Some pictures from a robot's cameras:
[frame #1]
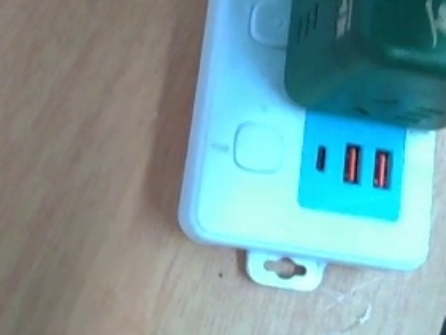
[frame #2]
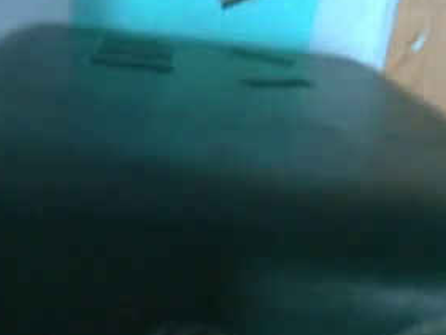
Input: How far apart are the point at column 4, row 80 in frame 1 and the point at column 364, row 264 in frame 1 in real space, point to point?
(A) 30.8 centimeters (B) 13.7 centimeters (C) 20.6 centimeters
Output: (B) 13.7 centimeters
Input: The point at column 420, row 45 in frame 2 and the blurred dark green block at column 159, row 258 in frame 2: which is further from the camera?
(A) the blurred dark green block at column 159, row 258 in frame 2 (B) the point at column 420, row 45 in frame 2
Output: (B) the point at column 420, row 45 in frame 2
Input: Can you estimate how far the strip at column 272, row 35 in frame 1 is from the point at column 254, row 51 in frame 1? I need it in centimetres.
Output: 0.8 centimeters
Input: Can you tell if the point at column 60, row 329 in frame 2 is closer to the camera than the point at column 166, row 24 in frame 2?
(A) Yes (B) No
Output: (A) Yes
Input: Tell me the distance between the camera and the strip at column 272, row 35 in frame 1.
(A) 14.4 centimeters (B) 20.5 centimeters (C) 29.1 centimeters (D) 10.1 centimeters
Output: (B) 20.5 centimeters
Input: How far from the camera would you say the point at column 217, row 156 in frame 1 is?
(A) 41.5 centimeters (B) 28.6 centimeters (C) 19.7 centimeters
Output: (C) 19.7 centimeters
